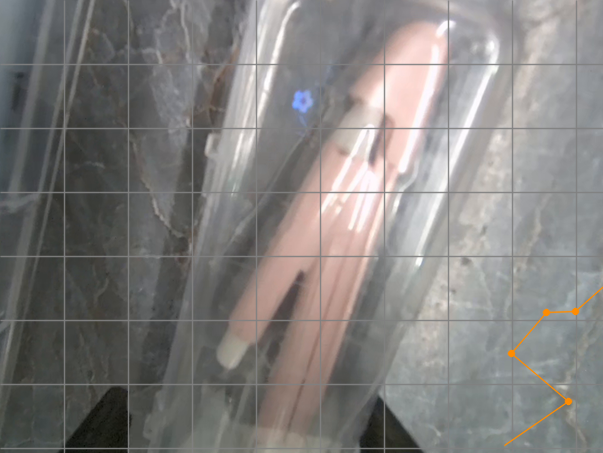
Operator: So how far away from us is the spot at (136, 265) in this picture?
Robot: ~0.087 m
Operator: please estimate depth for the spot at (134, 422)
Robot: ~0.100 m
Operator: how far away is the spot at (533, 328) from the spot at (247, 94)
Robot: ~0.080 m
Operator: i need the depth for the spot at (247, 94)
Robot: ~0.076 m
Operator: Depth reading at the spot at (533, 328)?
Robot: ~0.097 m
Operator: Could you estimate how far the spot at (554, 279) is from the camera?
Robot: ~0.094 m
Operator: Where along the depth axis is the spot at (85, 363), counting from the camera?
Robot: ~0.095 m
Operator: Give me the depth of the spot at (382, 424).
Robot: ~0.084 m
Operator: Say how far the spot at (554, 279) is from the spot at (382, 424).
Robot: ~0.048 m
